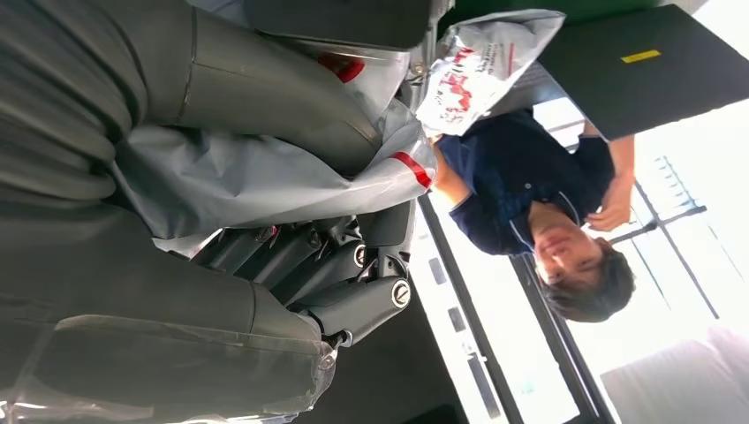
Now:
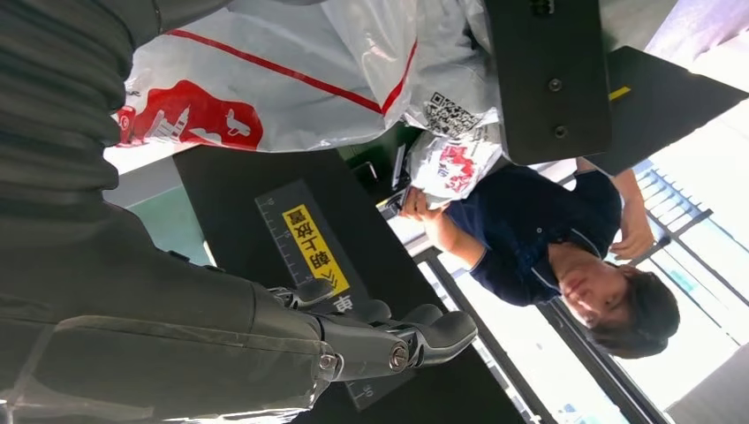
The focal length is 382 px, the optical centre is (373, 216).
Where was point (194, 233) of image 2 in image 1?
hidden
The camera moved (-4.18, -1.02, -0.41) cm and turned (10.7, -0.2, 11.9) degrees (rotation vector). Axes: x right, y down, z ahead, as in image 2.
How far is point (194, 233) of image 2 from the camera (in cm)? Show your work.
Same point in image 1: hidden, so can't triangulate
Estimated depth ≈ 55.1 cm
